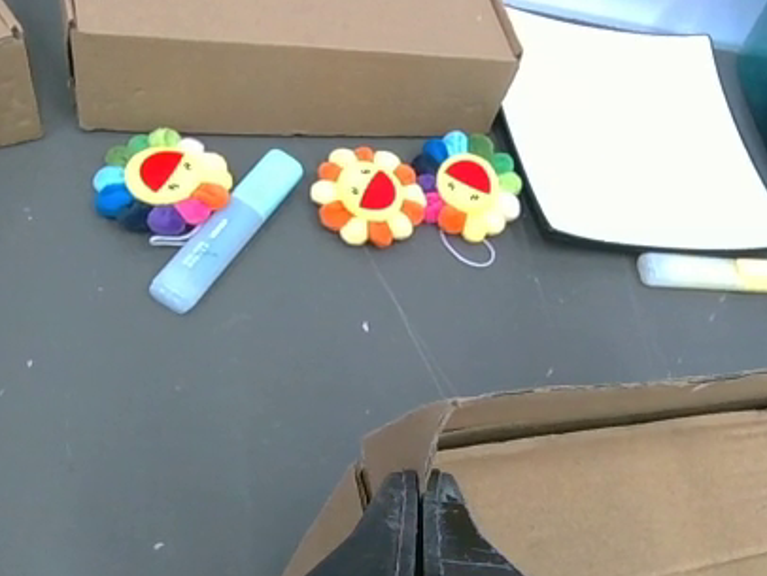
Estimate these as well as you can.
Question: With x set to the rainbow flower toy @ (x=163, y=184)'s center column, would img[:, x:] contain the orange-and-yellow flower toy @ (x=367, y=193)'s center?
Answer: yes

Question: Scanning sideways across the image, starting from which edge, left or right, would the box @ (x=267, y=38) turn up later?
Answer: right

